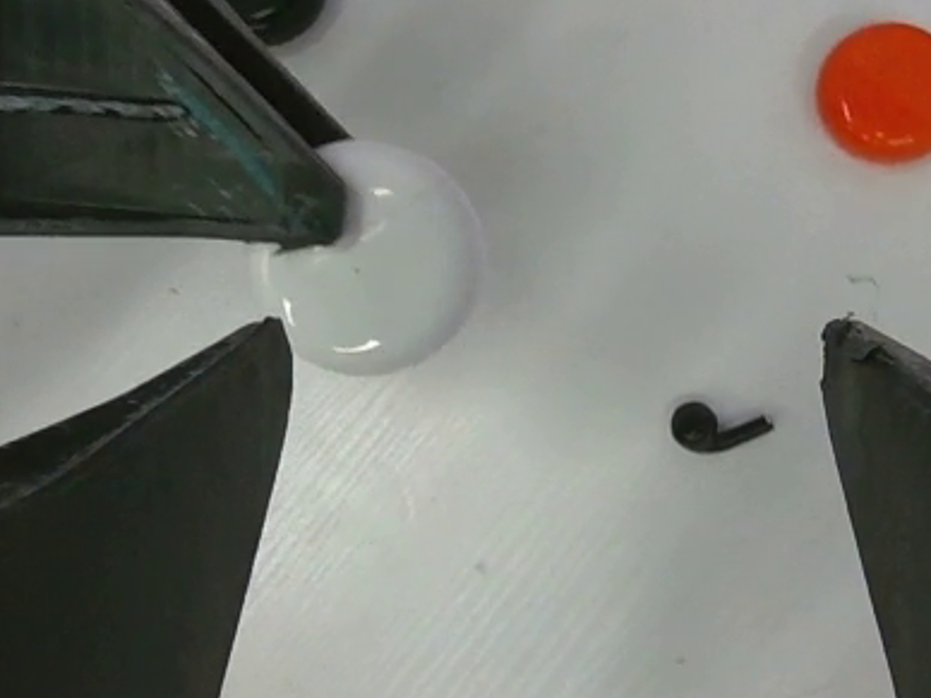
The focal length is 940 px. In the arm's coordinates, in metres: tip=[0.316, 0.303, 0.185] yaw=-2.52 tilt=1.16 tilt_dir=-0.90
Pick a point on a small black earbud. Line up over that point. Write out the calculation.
Small black earbud: pixel (697, 428)
Where the gripper would land: (614, 419)
Offset right in the image: about 0.026 m
Offset up in the image: about -0.004 m
Image right, in the arm's axes = (cos(yaw), sin(yaw)) = (cos(-2.52), sin(-2.52)) = (-0.813, -0.582)
Image up, in the arm's axes = (-sin(yaw), cos(yaw)) = (0.582, -0.813)
Move = offset right * image right + offset up * image up = 0.026 * (-0.813, -0.582) + (-0.004) * (0.582, -0.813) = (-0.023, -0.012) m
New position = tip + move = (0.316, 0.303) + (-0.023, -0.012) = (0.293, 0.291) m
Length of the move = sqrt((-0.023)^2 + (-0.012)^2) = 0.026 m
Already lined up (within 0.02 m)? 0.026 >= 0.02, so no
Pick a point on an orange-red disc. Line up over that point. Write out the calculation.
Orange-red disc: pixel (889, 85)
Where the gripper would land: (614, 419)
Offset right in the image: about 0.093 m
Offset up in the image: about 0.106 m
Image right, in the arm's axes = (cos(yaw), sin(yaw)) = (cos(-2.52), sin(-2.52)) = (-0.813, -0.582)
Image up, in the arm's axes = (-sin(yaw), cos(yaw)) = (0.582, -0.813)
Move = offset right * image right + offset up * image up = 0.093 * (-0.813, -0.582) + 0.106 * (0.582, -0.813) = (-0.014, -0.140) m
New position = tip + move = (0.316, 0.303) + (-0.014, -0.140) = (0.302, 0.163) m
Length of the move = sqrt((-0.014)^2 + (-0.140)^2) = 0.141 m
Already lined up (within 0.02 m)? 0.141 >= 0.02, so no
